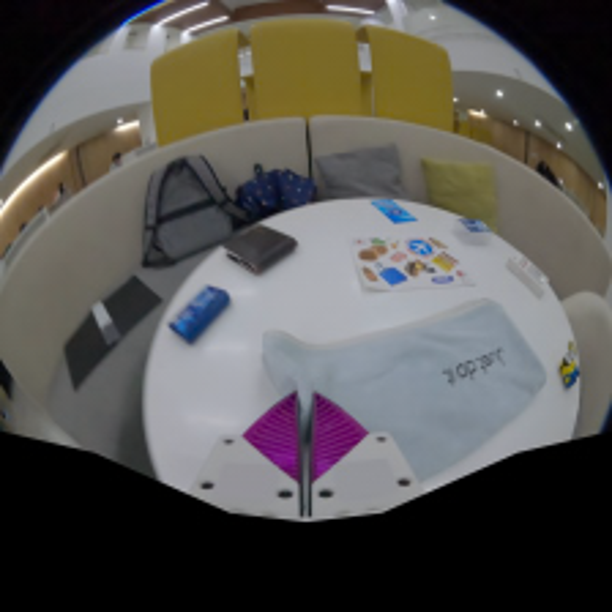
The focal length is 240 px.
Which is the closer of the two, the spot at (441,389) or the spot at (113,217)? The spot at (441,389)
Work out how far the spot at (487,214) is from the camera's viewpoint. Approx. 33.4in
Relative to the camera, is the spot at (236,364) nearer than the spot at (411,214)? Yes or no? Yes
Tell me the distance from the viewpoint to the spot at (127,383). Approx. 19.7in
